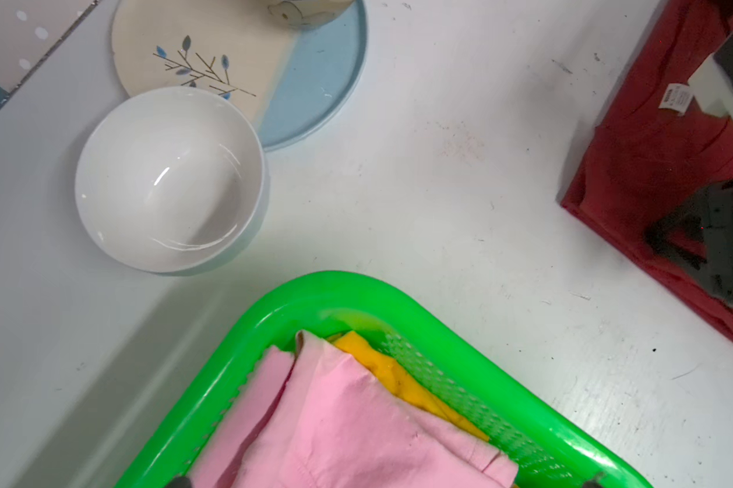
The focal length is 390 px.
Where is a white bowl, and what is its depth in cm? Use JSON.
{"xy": [168, 179], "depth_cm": 28.5}
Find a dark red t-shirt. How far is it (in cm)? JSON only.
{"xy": [653, 144], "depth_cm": 32.5}
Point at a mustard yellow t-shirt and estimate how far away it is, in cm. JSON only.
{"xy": [381, 369], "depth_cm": 25.3}
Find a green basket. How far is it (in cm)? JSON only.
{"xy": [417, 332], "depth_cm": 20.7}
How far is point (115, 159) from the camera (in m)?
0.261
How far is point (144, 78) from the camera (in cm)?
31.8
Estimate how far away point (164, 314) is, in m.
0.292
